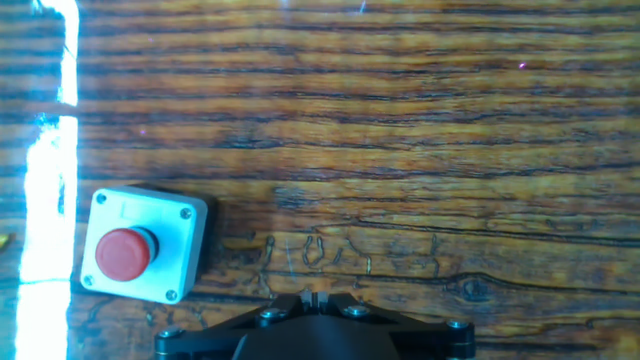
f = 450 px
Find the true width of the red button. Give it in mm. 32mm
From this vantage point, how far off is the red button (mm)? 282mm
